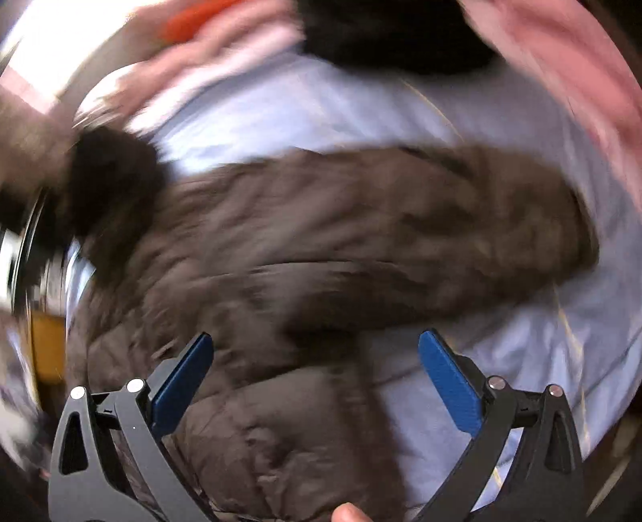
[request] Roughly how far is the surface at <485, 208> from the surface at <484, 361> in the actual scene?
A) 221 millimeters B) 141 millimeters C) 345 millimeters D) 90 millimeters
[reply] B
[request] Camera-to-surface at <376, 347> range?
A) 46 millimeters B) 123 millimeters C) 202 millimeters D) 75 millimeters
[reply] C
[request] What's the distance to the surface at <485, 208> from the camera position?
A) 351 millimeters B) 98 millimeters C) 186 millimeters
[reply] C
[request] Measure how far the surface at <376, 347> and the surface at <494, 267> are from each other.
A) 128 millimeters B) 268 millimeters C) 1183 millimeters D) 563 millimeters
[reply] A
